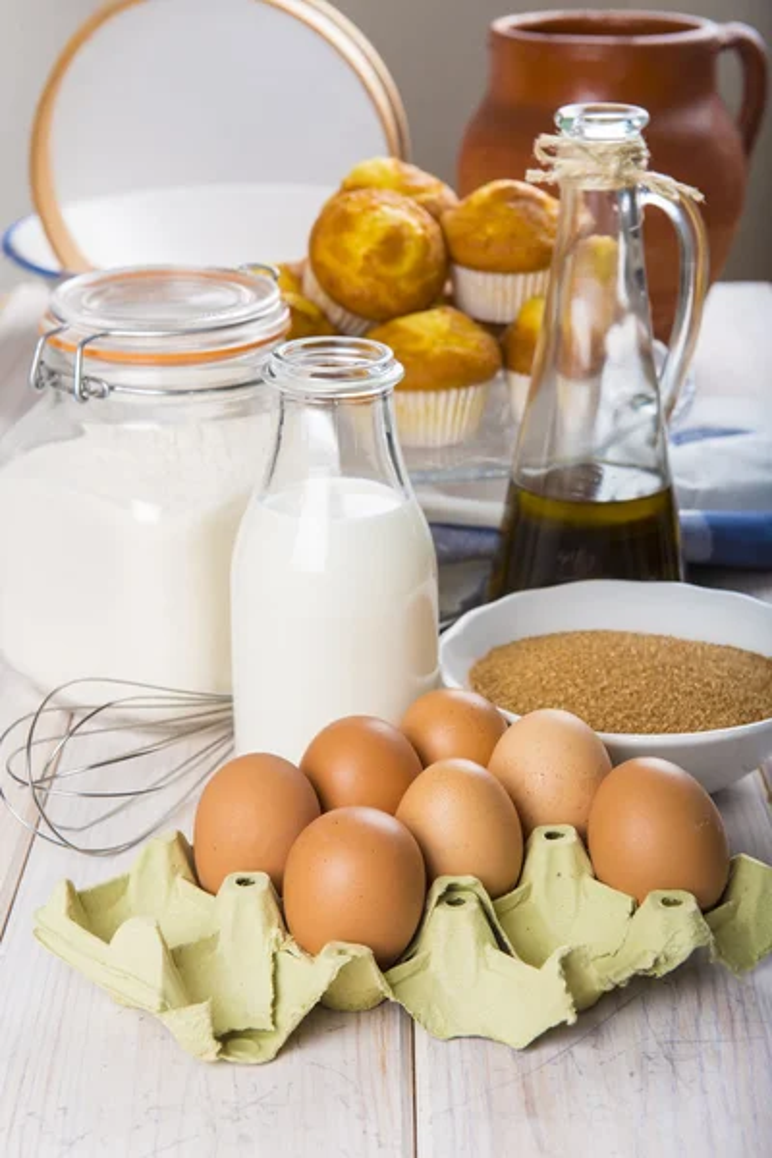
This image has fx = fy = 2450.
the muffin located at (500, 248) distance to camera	1.16 meters.
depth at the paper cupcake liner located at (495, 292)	1.17 meters.
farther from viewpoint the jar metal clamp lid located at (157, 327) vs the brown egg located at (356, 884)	The jar metal clamp lid.
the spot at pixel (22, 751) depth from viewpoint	1.02 meters.
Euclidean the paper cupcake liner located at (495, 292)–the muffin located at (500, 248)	0.02 meters.
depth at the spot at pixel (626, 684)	0.97 meters.
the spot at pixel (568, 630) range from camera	1.02 meters.
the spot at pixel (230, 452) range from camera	1.03 meters.
